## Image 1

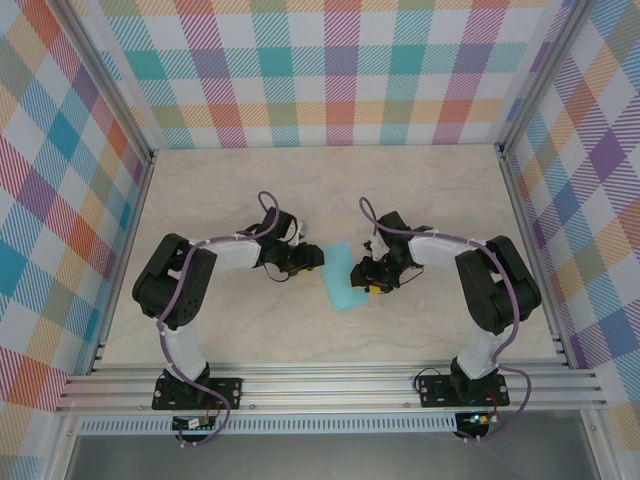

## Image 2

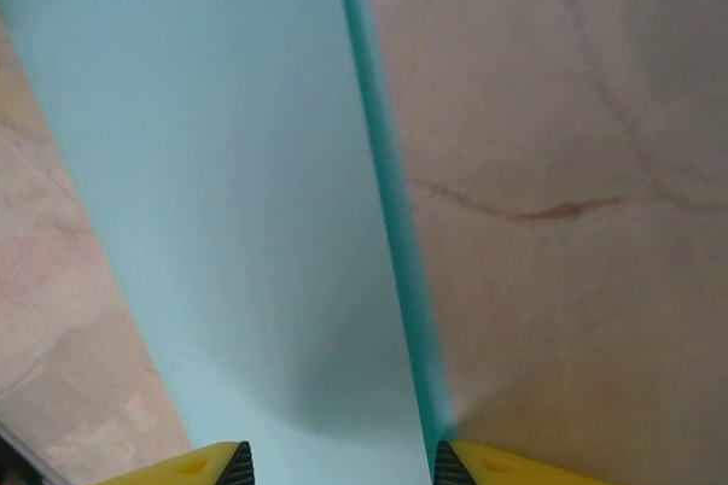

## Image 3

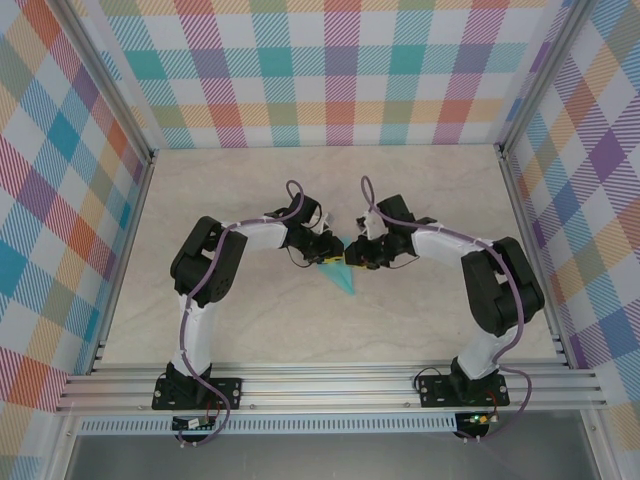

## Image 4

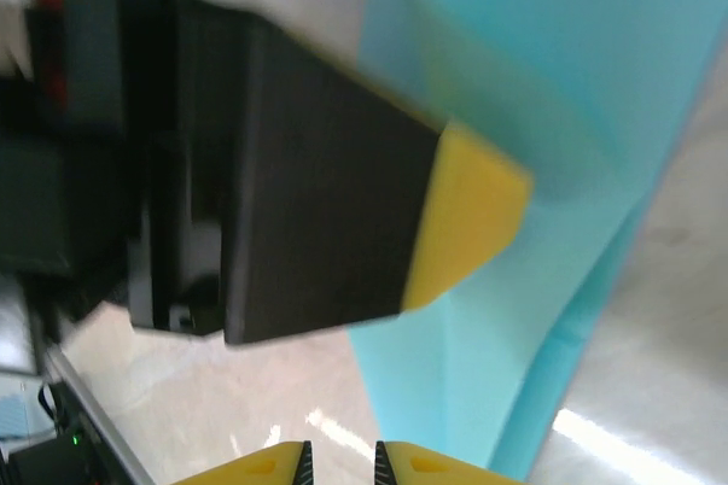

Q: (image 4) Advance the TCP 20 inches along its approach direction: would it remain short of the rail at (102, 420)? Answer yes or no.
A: no
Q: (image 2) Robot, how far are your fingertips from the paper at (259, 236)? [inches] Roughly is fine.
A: 2 inches
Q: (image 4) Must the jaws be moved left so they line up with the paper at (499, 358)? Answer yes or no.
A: no
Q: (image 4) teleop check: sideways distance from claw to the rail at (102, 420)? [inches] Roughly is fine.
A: left: 8 inches
